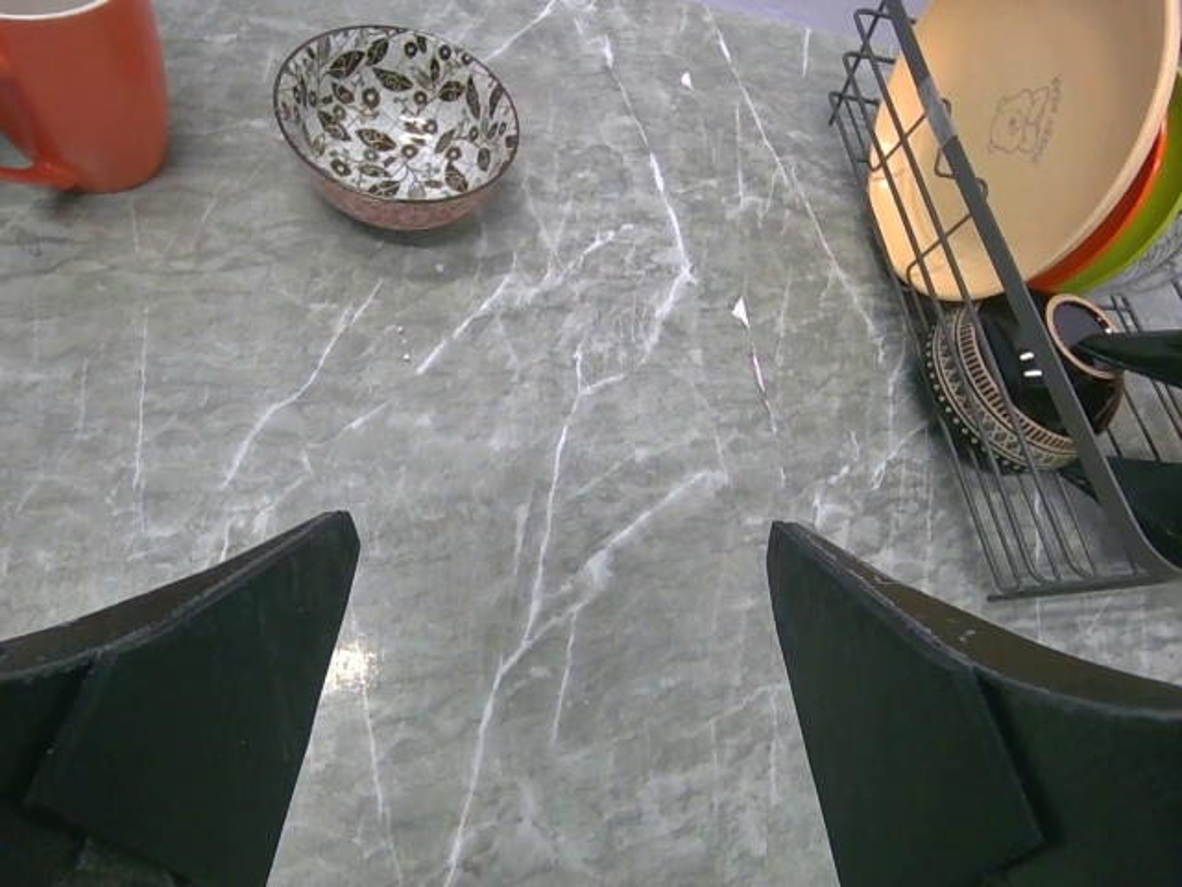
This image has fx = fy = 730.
the pink patterned bowl located at column 399, row 128 width across = 4.7 inches
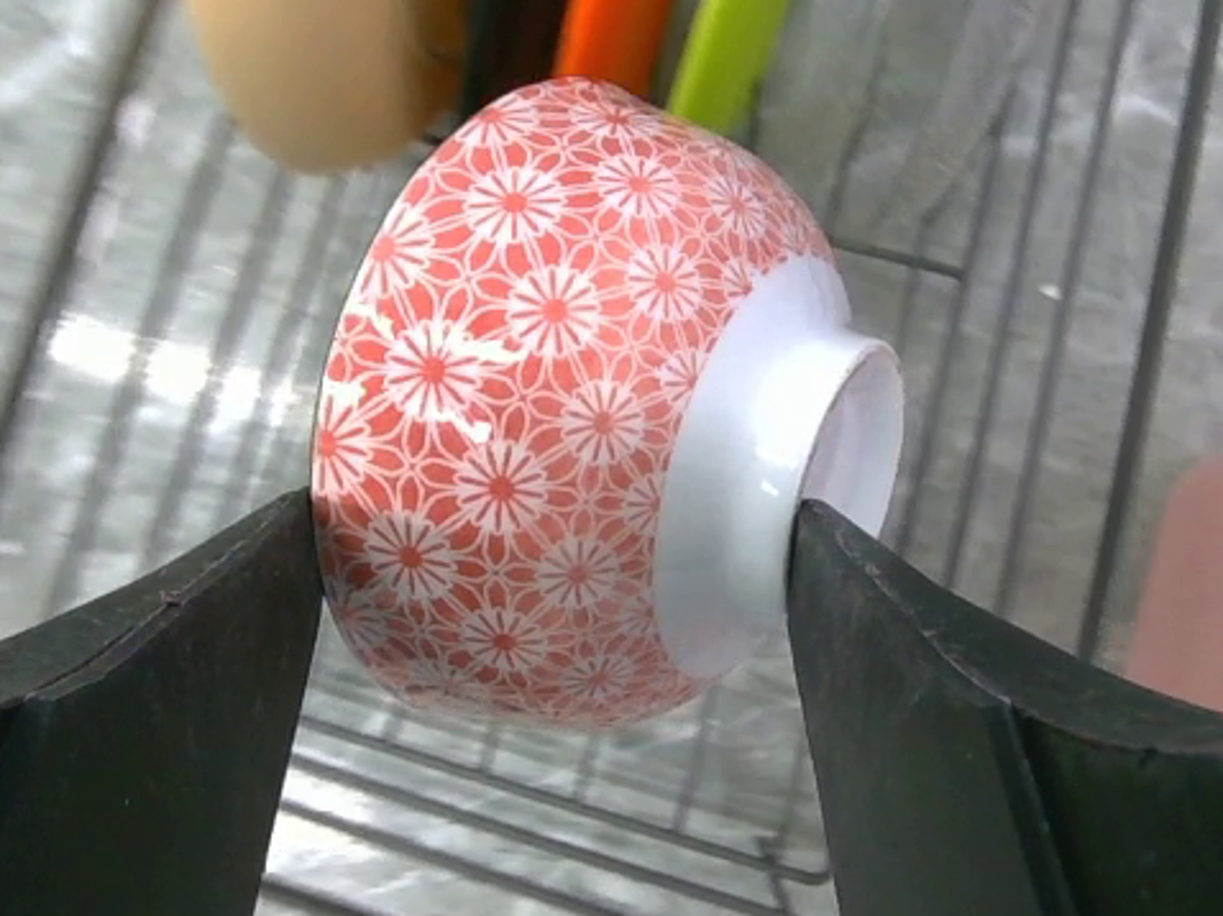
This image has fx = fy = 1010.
the red flower-patterned bowl located at column 599, row 374 width across = 3.7 inches
